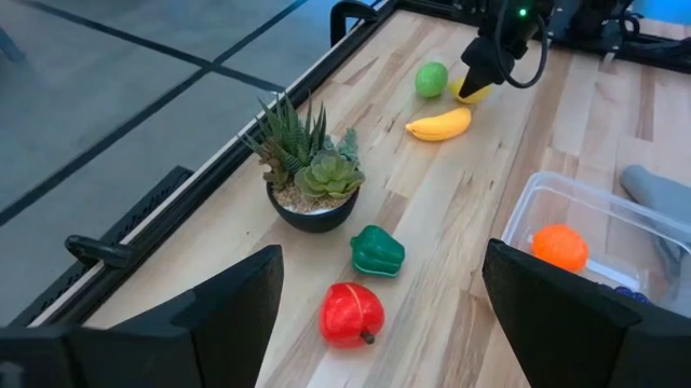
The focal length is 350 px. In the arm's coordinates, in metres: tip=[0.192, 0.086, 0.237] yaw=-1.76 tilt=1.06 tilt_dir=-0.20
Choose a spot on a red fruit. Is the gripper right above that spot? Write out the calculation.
Red fruit: pixel (351, 316)
Going straight down, the gripper lands: below the picture
Offset right in the picture ≈ -0.006 m
Offset up in the picture ≈ 0.061 m
Picture right, in the arm's axes = (cos(yaw), sin(yaw)) = (cos(-1.76), sin(-1.76)) = (-0.188, -0.982)
Picture up, in the arm's axes = (-sin(yaw), cos(yaw)) = (0.982, -0.188)
Move = offset right × picture right + offset up × picture up = -0.006 × (-0.188, -0.982) + 0.061 × (0.982, -0.188) = (0.061, -0.006) m
Target = tip + move = (0.192, 0.086) + (0.061, -0.006) = (0.253, 0.080) m
Distance to move = √(0.061² + (-0.006)²) = 0.061 m
Lined up (within 0.02 m)? 0.061 ≥ 0.02, so no
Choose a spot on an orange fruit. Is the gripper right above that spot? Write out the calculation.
Orange fruit: pixel (559, 247)
Going straight down, the gripper lands: below the picture
Offset right in the picture ≈ 0.203 m
Offset up in the picture ≈ 0.132 m
Picture right, in the arm's axes = (cos(yaw), sin(yaw)) = (cos(-1.76), sin(-1.76)) = (-0.188, -0.982)
Picture up, in the arm's axes = (-sin(yaw), cos(yaw)) = (0.982, -0.188)
Move = offset right × picture right + offset up × picture up = 0.203 × (-0.188, -0.982) + 0.132 × (0.982, -0.188) = (0.091, -0.224) m
Target = tip + move = (0.192, 0.086) + (0.091, -0.224) = (0.283, -0.138) m
Distance to move = √(0.091² + (-0.224)²) = 0.242 m
Lined up (within 0.02 m)? 0.242 ≥ 0.02, so no
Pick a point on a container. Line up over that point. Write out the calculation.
Container: pixel (639, 259)
Going straight down, the gripper lands: below the picture
Offset right in the picture ≈ 0.312 m
Offset up in the picture ≈ 0.141 m
Picture right, in the arm's axes = (cos(yaw), sin(yaw)) = (cos(-1.76), sin(-1.76)) = (-0.188, -0.982)
Picture up, in the arm's axes = (-sin(yaw), cos(yaw)) = (0.982, -0.188)
Move = offset right × picture right + offset up × picture up = 0.312 × (-0.188, -0.982) + 0.141 × (0.982, -0.188) = (0.080, -0.333) m
Target = tip + move = (0.192, 0.086) + (0.080, -0.333) = (0.272, -0.247) m
Distance to move = √(0.080² + (-0.333)²) = 0.342 m
Lined up before moving (within 0.02 m)? 0.342 ≥ 0.02, so no
